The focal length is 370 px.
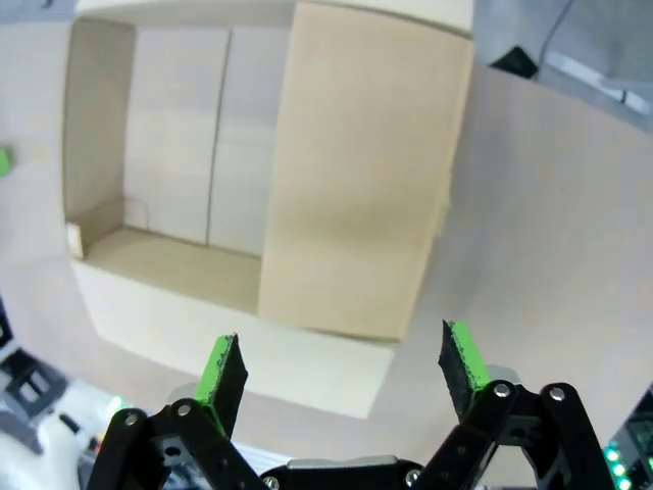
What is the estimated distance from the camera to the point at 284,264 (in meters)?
0.27

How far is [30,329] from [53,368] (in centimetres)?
9.4

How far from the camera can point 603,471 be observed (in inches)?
2.43

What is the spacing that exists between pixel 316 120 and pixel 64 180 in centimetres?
27.1

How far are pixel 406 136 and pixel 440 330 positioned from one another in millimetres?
255

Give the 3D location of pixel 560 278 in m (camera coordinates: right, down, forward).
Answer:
(0.264, 0.028, 0.364)

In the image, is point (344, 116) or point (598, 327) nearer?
point (344, 116)

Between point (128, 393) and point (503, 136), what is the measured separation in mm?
680

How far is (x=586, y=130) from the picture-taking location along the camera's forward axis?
0.30 metres

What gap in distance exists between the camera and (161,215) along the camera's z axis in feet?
1.37

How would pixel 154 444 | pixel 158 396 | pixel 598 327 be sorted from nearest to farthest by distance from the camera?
1. pixel 154 444
2. pixel 598 327
3. pixel 158 396

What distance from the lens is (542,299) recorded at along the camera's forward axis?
37.7cm

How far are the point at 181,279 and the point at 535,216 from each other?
1.205 ft

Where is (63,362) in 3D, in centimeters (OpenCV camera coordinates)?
(-51.4, 21.4, 57.4)

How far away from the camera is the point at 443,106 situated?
8.93 inches

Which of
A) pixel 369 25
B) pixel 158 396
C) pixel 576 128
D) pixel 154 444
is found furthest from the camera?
pixel 158 396

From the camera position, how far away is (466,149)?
336 millimetres

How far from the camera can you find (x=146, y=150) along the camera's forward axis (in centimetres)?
39.0

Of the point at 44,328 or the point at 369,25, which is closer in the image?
the point at 369,25

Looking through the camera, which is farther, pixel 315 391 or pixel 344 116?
pixel 315 391

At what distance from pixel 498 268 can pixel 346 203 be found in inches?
8.48

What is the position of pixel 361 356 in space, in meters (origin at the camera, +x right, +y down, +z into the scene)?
(0.030, 0.090, 0.314)

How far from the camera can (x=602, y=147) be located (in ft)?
1.00
